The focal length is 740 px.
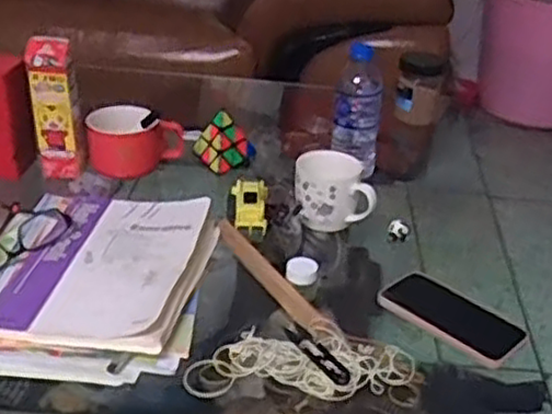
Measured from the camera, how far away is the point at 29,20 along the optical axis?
1955 millimetres

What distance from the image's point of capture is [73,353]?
69.7cm

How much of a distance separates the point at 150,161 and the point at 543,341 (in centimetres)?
86.1

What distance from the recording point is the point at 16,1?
6.469ft

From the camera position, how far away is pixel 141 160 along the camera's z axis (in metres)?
1.02

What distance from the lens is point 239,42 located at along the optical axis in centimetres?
180.3

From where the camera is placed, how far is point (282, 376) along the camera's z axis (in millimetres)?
697

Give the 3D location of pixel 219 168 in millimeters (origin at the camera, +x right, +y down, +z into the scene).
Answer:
(-80, -55, 1078)

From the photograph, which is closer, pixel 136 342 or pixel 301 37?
pixel 136 342

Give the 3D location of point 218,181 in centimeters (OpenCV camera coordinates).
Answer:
(-9.1, -4.1, 119.9)

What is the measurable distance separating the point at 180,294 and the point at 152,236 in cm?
10.0

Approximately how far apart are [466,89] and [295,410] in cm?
217.9

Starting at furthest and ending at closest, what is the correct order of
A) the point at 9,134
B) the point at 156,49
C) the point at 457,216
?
the point at 457,216 > the point at 156,49 > the point at 9,134

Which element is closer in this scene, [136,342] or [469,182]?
[136,342]

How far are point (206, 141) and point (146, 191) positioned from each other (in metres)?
0.15

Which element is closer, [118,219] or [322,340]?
[322,340]

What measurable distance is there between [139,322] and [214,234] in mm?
210

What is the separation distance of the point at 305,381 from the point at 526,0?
211.8 centimetres

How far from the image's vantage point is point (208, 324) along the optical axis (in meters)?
1.24

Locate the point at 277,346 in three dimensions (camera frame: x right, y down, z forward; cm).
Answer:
(0.2, 13.7, 72.5)

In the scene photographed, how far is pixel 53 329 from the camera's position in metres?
0.71

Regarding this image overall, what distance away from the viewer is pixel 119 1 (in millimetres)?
2018

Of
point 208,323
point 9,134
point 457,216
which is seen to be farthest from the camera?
point 457,216
